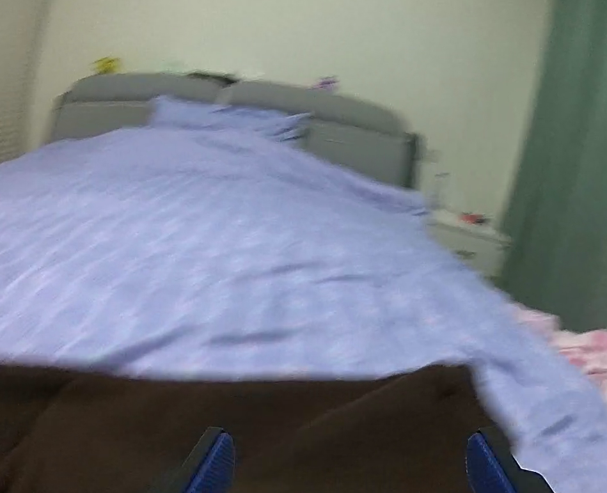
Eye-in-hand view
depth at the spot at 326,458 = 10 in
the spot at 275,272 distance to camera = 24 in
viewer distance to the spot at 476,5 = 70 in
